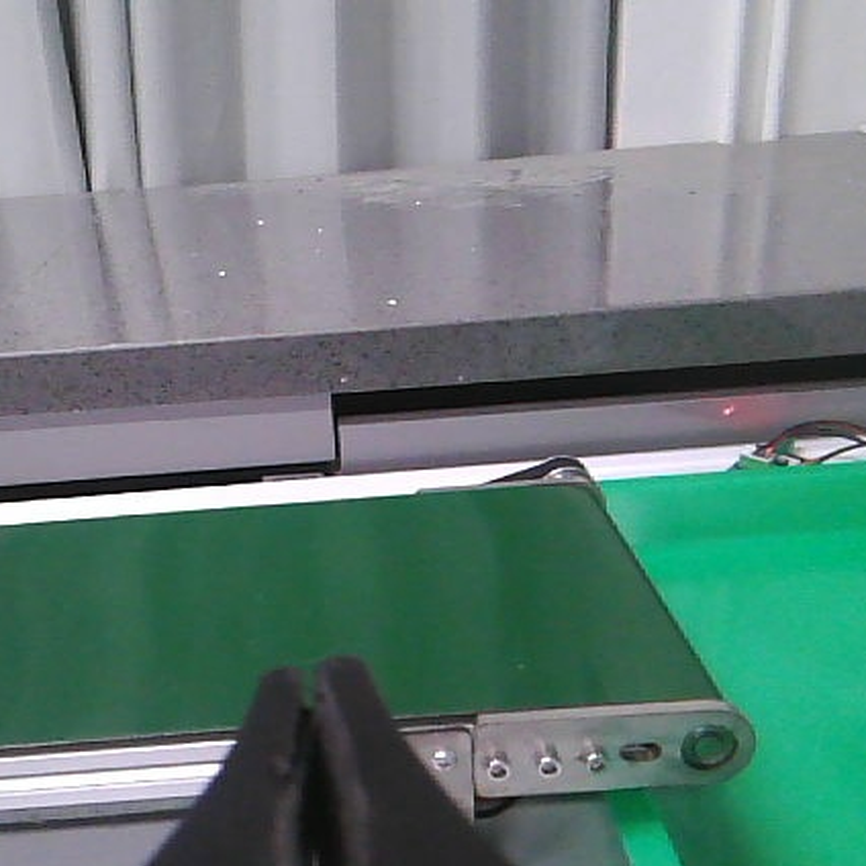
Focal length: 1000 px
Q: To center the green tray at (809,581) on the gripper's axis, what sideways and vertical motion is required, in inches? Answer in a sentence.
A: Aligning the claw with the green tray at (809,581) in the gripper frame takes 9.0 in right and 5.6 in down.
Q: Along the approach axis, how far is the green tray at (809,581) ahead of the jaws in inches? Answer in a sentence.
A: Along where the gripper points, the separation between its tips and the green tray at (809,581) is 12.8 in.
